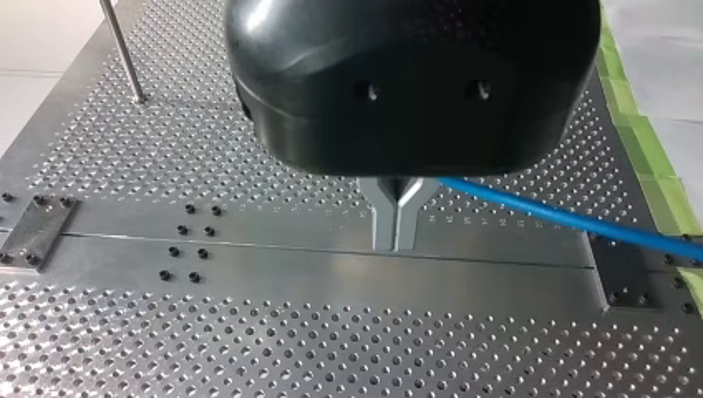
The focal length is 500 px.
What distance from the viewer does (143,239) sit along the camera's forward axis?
1.801ft

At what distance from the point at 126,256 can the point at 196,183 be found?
119 mm

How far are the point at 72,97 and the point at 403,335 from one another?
1.866 feet

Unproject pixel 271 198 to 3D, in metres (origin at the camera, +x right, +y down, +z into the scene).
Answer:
(-0.101, -0.020, 0.592)

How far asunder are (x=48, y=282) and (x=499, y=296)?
0.456 metres

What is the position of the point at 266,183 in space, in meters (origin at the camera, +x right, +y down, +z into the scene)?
(-0.110, -0.038, 0.606)

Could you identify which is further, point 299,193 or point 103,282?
point 299,193

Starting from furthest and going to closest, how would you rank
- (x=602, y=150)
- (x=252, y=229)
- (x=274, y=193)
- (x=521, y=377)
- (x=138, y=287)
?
1. (x=602, y=150)
2. (x=274, y=193)
3. (x=252, y=229)
4. (x=138, y=287)
5. (x=521, y=377)

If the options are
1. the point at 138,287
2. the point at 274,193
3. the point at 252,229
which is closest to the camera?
the point at 138,287

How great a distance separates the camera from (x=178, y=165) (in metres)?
0.624

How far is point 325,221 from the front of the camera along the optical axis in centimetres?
57.0

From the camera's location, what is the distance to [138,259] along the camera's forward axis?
0.531m

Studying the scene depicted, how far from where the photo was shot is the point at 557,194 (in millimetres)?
603

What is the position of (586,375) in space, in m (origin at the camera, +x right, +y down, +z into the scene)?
(0.208, 0.146, 0.460)

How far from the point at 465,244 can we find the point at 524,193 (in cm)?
11.2

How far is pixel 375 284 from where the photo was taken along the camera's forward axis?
51.8 centimetres

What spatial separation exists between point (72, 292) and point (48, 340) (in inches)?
2.05

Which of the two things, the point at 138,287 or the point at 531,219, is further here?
the point at 531,219

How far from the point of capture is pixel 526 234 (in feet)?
1.849

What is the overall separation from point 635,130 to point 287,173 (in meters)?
0.471

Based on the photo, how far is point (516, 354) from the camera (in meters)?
0.471

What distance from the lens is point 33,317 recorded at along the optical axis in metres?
0.485
